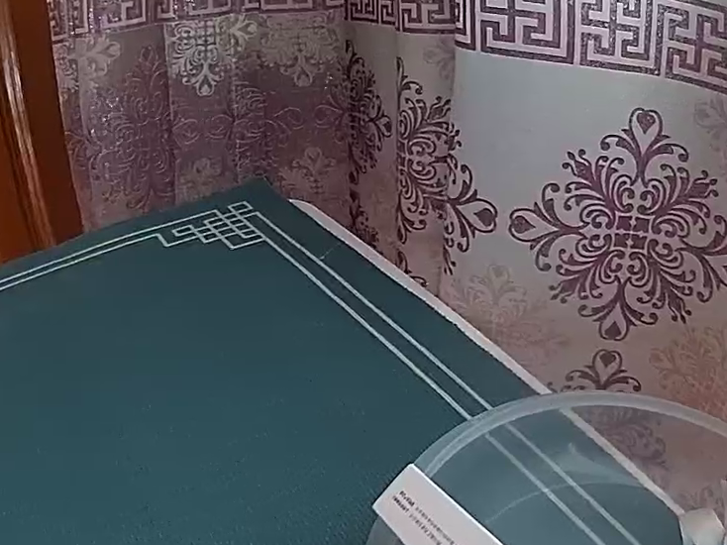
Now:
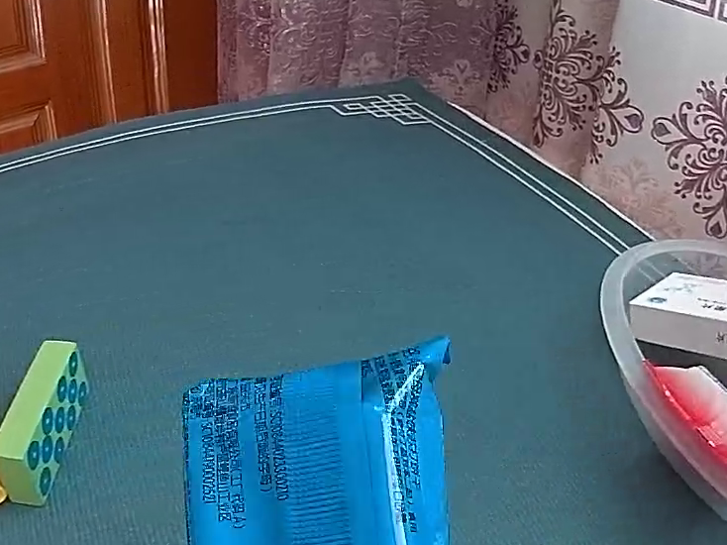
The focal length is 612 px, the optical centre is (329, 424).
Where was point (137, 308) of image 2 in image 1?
out of view
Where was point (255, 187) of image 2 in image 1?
[37, 379]
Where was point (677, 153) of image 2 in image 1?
[547, 250]
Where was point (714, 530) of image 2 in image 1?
out of view
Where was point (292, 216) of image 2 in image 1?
[63, 421]
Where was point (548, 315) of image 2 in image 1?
[331, 542]
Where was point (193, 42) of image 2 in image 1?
[64, 147]
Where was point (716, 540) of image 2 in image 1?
out of view
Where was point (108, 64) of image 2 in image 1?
out of view
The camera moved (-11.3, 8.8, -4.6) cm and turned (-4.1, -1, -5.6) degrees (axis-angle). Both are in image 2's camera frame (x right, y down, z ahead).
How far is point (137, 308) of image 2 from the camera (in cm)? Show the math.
In image 1: out of view, so can't triangulate
Estimated depth ≈ 28.7 cm
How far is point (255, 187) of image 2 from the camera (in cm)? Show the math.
In image 1: (37, 379)
Lens distortion: too large to triangulate
Estimated depth ≈ 37.5 cm
